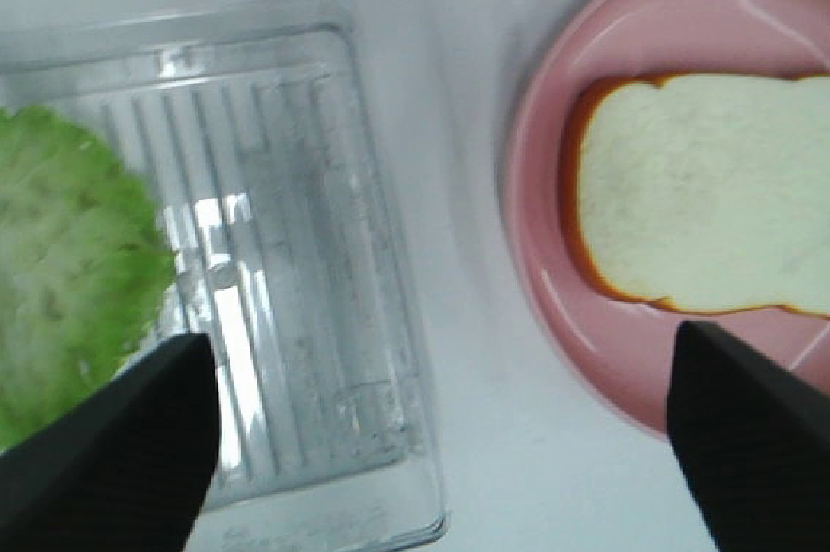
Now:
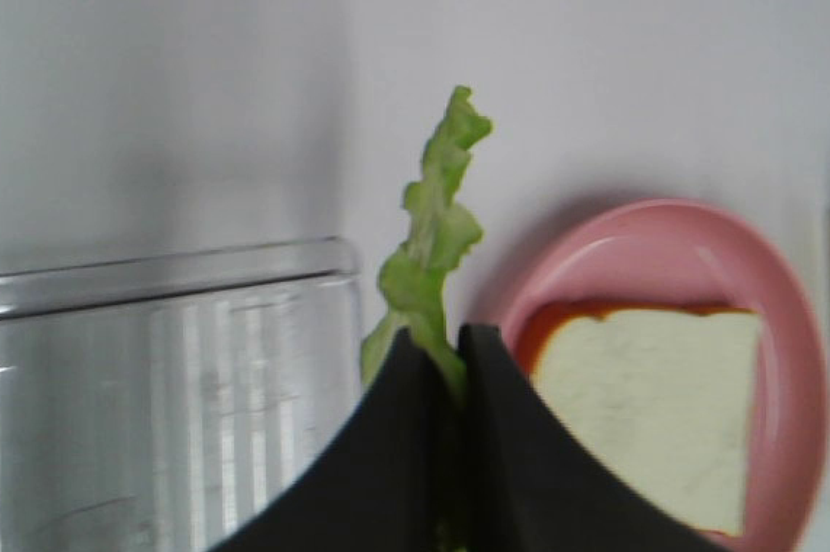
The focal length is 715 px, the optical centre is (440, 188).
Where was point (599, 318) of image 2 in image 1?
[657, 85]
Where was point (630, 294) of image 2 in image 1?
[706, 64]
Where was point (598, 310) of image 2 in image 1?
[656, 76]
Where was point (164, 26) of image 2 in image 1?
out of view
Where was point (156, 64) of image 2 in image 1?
out of view
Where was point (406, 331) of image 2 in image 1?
on the gripper
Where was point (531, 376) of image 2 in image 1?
[580, 146]
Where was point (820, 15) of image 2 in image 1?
out of view
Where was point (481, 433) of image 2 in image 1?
on the gripper
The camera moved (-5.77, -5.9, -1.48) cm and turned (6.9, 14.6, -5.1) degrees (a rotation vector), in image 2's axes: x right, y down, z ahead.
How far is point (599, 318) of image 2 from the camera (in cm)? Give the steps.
In image 1: (657, 85)
Lens distortion: small
Without the rotation = (657, 85) rotated by (-6.9, -14.6, 5.1) degrees = (472, 185)
Shift in y = 185 - 318 = -133 px
Pixels from centre = 185 - 188 = -3 px
Depth = (focal length · move down - pixels from centre · move ahead) / shift = (715 · (-5.9) - (-3) · (-1.48)) / (-133) = (-4218.5 - 4.44) / (-133) = -4222.94 / (-133) = 31.8 cm
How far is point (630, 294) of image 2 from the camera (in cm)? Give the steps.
In image 1: (706, 64)
Lens distortion: small
Without the rotation = (706, 64) rotated by (-6.9, -14.6, 5.1) degrees = (516, 171)
Shift in y = 171 - 294 = -123 px
Pixels from centre = 171 - 188 = -17 px
Depth = (focal length · move down - pixels from centre · move ahead) / shift = (715 · (-5.9) - (-17) · (-1.48)) / (-123) = (-4218.5 - 25.16) / (-123) = -4243.66 / (-123) = 34.5 cm
